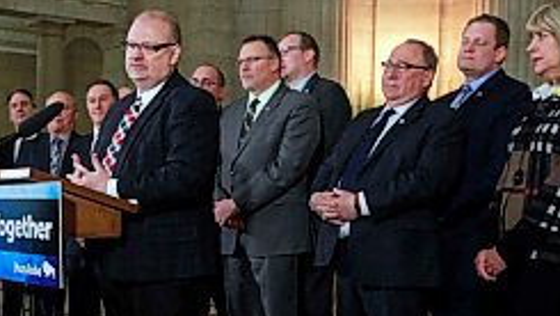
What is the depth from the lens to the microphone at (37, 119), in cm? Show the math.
Edges: (18, 136), (63, 103)
Actual size across the view: about 15.7 cm
Size in pixels = sqrt((63 - 18)^2 + (136 - 103)^2) = 56 px
Focal length: about 890 px
Distance from the camera = focal length * actual size / size in pixels = 890 * 15.7 / 56 = 249.5 cm
